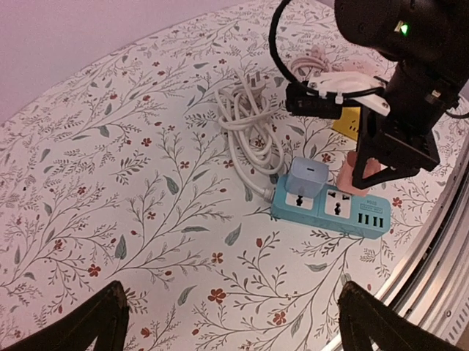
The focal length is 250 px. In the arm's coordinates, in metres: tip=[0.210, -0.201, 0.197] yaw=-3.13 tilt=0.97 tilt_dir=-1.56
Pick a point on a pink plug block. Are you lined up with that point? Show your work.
Pink plug block: at (346, 173)
Going straight down, the gripper lands at: (231, 303)
Gap right in the image ≈ 0.128 m
Gap up in the image ≈ 0.131 m
Image right, in the arm's axes = (cos(yaw), sin(yaw)) = (cos(-3.13), sin(-3.13)) = (-1.000, -0.012)
Image up, in the arm's axes = (-sin(yaw), cos(yaw)) = (0.012, -1.000)
Move = gap right × image right + gap up × image up = 0.128 × (-1.000, -0.012) + 0.131 × (0.012, -1.000) = (-0.126, -0.133) m
Goal = tip + move = (0.210, -0.201) + (-0.126, -0.133) = (0.084, -0.334) m
Distance to move = √((-0.126)² + (-0.133)²) = 0.183 m
Lined up (within 0.02 m)? 0.183 ≥ 0.02, so no
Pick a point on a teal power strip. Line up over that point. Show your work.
Teal power strip: at (338, 211)
Going straight down, the gripper lands at: (231, 303)
Gap right in the image ≈ 0.129 m
Gap up in the image ≈ 0.102 m
Image right, in the arm's axes = (cos(yaw), sin(yaw)) = (cos(-3.13), sin(-3.13)) = (-1.000, -0.012)
Image up, in the arm's axes = (-sin(yaw), cos(yaw)) = (0.012, -1.000)
Move = gap right × image right + gap up × image up = 0.129 × (-1.000, -0.012) + 0.102 × (0.012, -1.000) = (-0.128, -0.104) m
Goal = tip + move = (0.210, -0.201) + (-0.128, -0.104) = (0.082, -0.305) m
Distance to move = √((-0.128)² + (-0.104)²) = 0.165 m
Lined up to begin with (within 0.02 m)? 0.165 ≥ 0.02, so no
